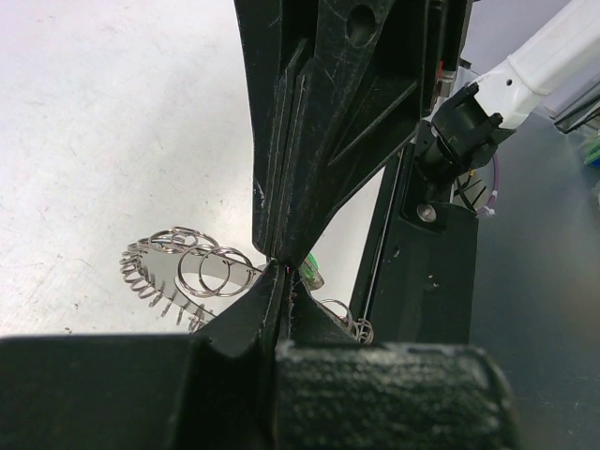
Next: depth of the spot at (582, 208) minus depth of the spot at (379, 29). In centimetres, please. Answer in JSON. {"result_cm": 53}
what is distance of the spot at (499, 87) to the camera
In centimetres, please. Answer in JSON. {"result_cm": 41}
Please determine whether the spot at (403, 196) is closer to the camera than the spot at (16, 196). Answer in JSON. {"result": false}
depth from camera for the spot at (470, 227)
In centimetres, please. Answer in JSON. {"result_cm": 54}
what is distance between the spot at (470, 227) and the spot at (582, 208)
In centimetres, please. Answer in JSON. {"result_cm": 25}
